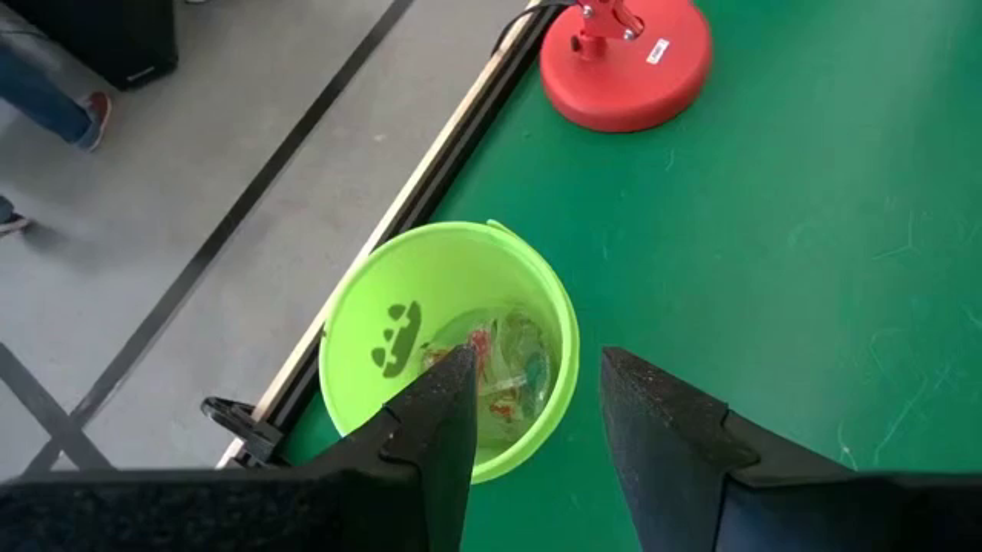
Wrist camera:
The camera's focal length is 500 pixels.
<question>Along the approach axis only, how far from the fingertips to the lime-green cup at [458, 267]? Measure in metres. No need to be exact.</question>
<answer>Roughly 0.23m ahead of the tips.</answer>
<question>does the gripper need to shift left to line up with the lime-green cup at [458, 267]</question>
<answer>yes</answer>
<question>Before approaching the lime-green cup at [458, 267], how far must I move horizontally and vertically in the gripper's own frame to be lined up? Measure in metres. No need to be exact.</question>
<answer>It's 0.04m left and 0.05m down.</answer>
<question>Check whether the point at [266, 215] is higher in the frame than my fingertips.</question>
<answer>Yes.</answer>
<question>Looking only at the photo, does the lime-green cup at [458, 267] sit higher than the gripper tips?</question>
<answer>Yes.</answer>
